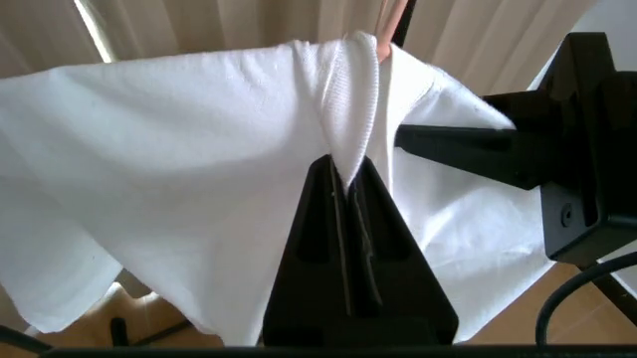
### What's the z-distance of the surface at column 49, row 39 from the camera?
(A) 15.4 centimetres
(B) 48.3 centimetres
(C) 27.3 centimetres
B

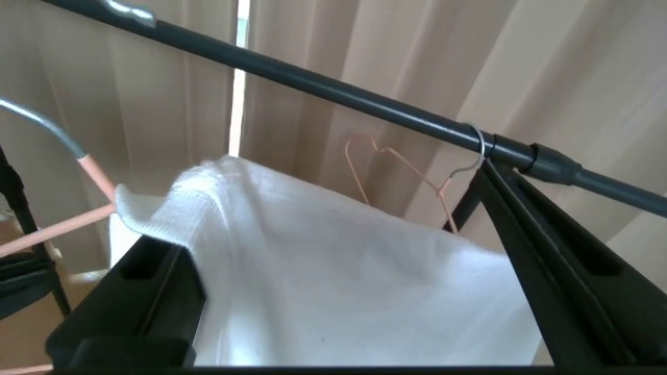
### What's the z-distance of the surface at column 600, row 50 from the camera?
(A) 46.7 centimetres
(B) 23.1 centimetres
A

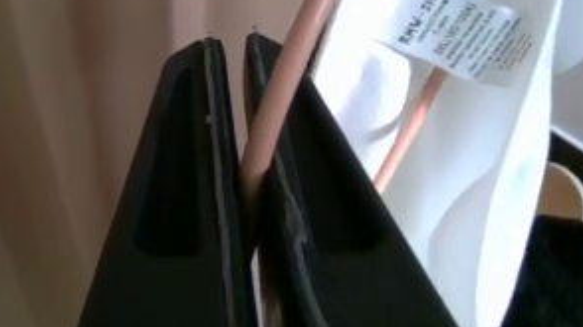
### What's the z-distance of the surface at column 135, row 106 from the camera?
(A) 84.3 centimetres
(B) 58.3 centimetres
A

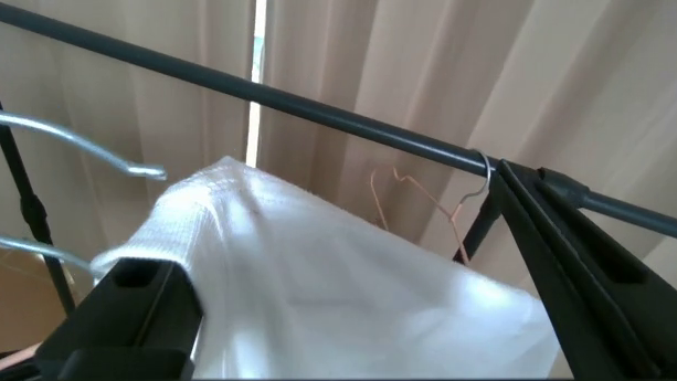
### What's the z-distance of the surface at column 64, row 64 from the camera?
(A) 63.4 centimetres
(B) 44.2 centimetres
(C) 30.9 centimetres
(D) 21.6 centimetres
A

